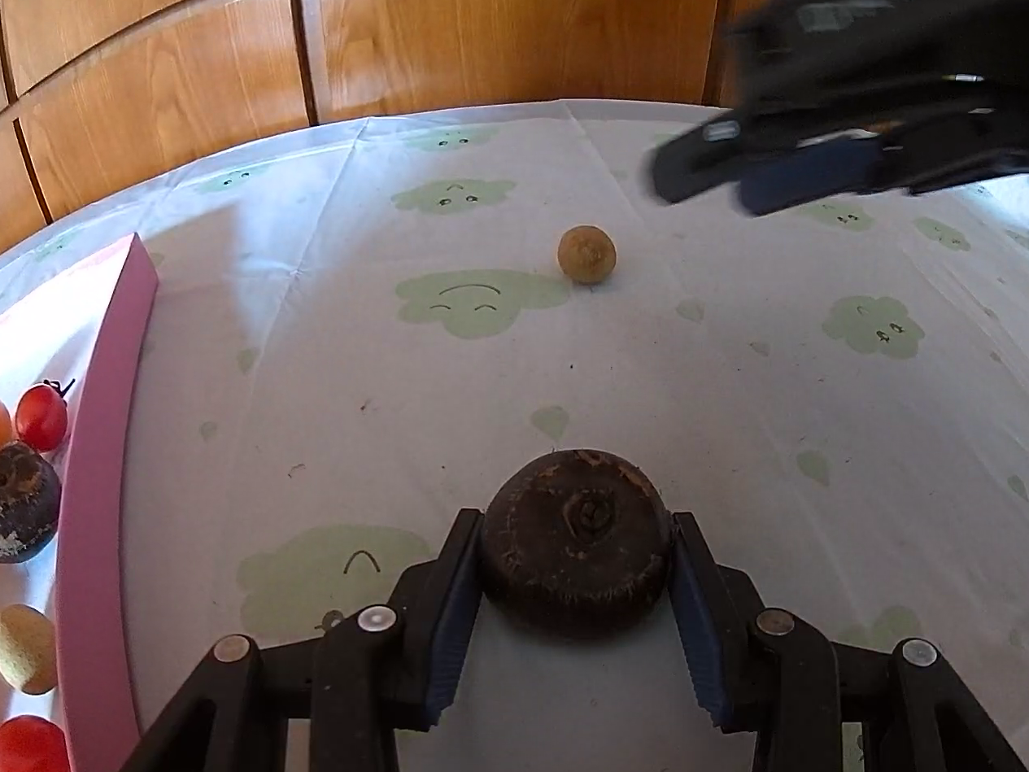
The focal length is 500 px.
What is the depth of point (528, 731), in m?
0.088
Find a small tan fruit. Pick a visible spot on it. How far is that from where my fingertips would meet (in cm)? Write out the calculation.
Where the fingertips would meet: at (573, 523), depth ≈ 13.1 cm
Small tan fruit: at (586, 255), depth ≈ 19.0 cm
Ahead = object depth − fingertip depth = 19.0 − 13.1 = 5.9 cm
Right of the fingertips ≈ 0.5 cm
Down from the fingertips ≈ -8.9 cm
Total distance = √(ahead² + right² + down²) = √(5.9² + 0.5² + (-8.9)²) = 10.7 cm
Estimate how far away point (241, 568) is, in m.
0.106
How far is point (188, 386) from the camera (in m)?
0.146
